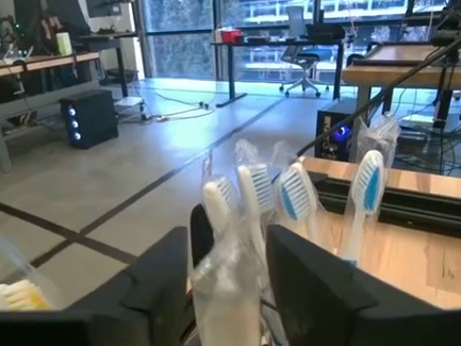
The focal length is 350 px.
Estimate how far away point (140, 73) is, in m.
5.539
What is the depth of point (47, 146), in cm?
351.0
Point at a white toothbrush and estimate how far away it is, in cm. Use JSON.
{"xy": [221, 202], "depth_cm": 17.4}
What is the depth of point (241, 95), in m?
4.704
